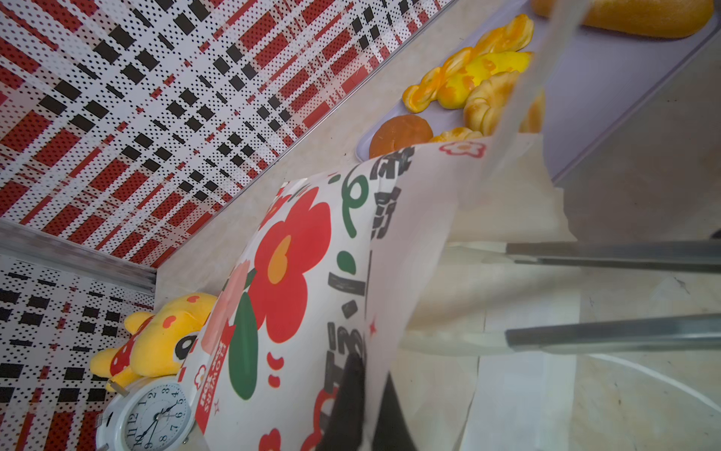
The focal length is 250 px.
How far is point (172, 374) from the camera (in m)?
0.316
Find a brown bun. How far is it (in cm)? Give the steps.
Location: (406, 130)
Opposite edges: (371, 141), (428, 124)
Apparent span = sqrt((428 - 371)**2 + (141 - 124)**2) = 59 px
True span ~ 7.9 cm
Depth = focal length * true span / apparent span = 250 * 7.9 / 59 = 33.5 cm
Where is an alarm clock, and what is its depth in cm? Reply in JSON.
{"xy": [146, 420], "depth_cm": 29.3}
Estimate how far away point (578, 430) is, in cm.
18.1
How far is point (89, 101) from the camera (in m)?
0.392
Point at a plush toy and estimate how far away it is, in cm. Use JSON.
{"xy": [154, 353], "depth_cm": 30.7}
